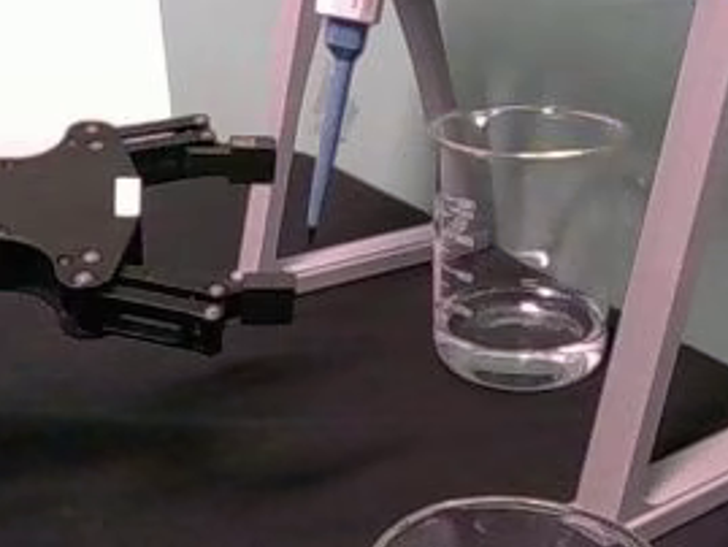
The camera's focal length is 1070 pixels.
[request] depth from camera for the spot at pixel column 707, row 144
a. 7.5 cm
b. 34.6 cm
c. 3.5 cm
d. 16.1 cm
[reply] b.
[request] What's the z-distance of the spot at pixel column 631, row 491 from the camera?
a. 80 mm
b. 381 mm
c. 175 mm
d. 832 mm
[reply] b.
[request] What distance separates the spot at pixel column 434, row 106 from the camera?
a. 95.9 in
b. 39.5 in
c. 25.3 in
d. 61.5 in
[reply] c.
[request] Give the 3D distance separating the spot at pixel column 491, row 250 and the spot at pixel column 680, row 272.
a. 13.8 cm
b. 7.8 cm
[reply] a.
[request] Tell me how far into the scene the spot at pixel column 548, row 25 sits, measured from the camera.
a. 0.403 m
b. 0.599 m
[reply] b.
